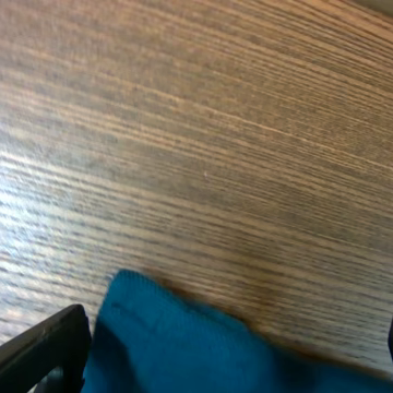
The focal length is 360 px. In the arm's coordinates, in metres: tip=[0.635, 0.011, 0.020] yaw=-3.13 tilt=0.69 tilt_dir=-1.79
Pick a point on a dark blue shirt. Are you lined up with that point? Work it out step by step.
Dark blue shirt: pixel (188, 349)
Where the gripper would land if lowered vertically: (224, 312)
Error right in the picture ~ -0.011 m
Error up in the picture ~ -0.012 m
Picture right, in the arm's axes = (cos(yaw), sin(yaw)) = (cos(-3.13), sin(-3.13)) = (-1.000, -0.012)
Picture up, in the arm's axes = (-sin(yaw), cos(yaw)) = (0.012, -1.000)
Move = error right * picture right + error up * picture up = -0.011 * (-1.000, -0.012) + (-0.012) * (0.012, -1.000) = (0.011, 0.012) m
New position = tip + move = (0.635, 0.011) + (0.011, 0.012) = (0.646, 0.023) m
Length of the move = sqrt(0.011**2 + 0.012**2) = 0.016 m
Lined up (within 0.02 m)? 0.016 < 0.02, so yes
